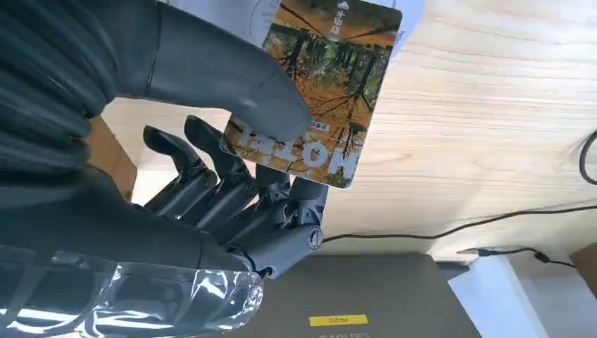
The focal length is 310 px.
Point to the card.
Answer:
(317,92)

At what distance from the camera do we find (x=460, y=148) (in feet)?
0.970

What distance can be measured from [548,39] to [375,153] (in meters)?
0.150

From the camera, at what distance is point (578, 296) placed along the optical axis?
0.658m

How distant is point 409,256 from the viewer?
482 mm

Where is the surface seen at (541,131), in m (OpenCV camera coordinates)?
(0.228, -0.038, 0.284)

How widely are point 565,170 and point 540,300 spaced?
468mm

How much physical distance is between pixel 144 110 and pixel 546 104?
0.331 metres

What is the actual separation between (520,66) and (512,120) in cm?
6.1

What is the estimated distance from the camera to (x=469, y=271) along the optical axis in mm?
552

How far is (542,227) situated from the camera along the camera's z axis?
45.8 centimetres

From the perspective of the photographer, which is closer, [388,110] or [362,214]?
[388,110]

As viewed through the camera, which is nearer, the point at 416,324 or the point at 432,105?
the point at 432,105

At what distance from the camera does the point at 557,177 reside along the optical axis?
0.349m

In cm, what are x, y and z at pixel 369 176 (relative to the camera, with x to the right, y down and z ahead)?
(7.5, 0.5, 32.2)

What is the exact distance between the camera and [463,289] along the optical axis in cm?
56.4

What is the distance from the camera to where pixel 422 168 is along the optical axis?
1.044 feet

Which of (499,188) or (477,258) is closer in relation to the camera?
(499,188)
